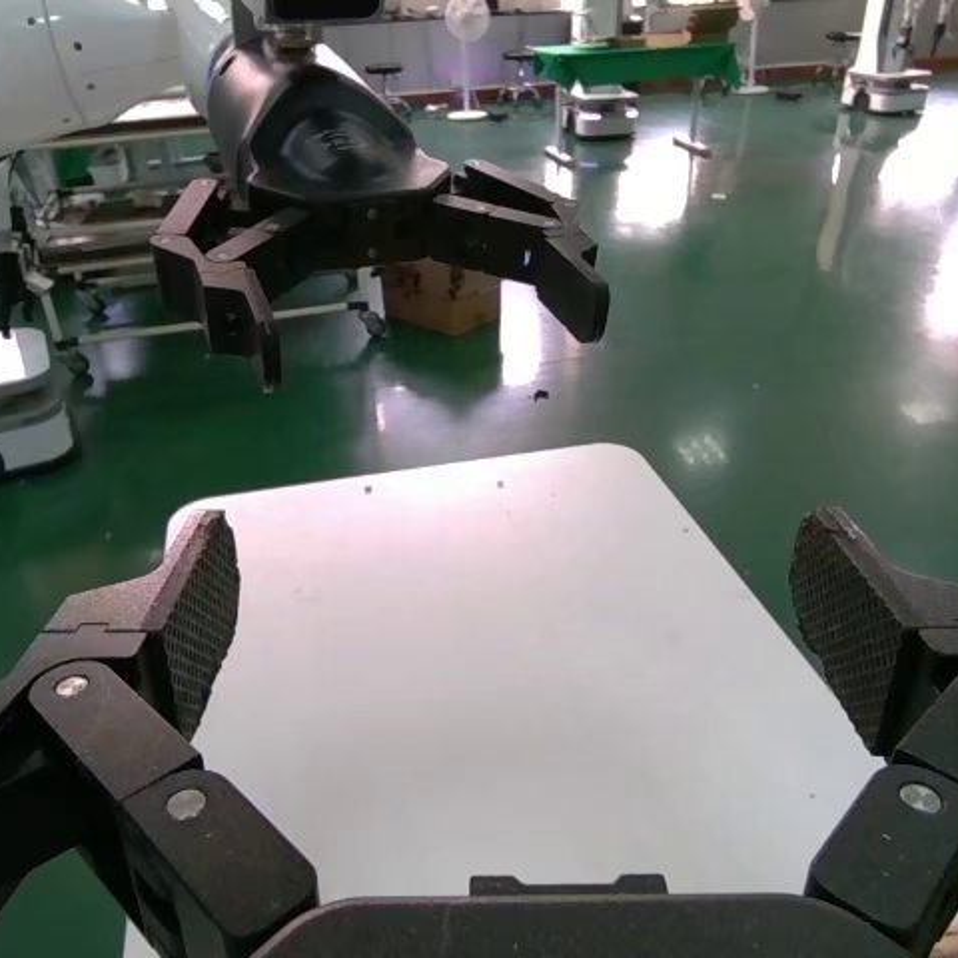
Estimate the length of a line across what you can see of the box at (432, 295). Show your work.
Real size ≈ 42.8 cm
Edge pixels: (383, 283), (499, 312)
Size in pixels = √((499 − 383)² + (312 − 283)²) = 120 px
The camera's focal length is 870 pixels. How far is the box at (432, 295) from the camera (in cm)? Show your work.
Distance = focal length × real size / size in pixels = 870 × 42.8 / 120 = 310.3 cm
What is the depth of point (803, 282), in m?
3.28
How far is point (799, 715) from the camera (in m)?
0.70
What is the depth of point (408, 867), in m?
0.61
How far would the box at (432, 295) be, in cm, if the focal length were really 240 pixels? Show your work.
Distance = focal length × real size / size in pixels = 240 × 42.8 / 120 = 85.6 cm
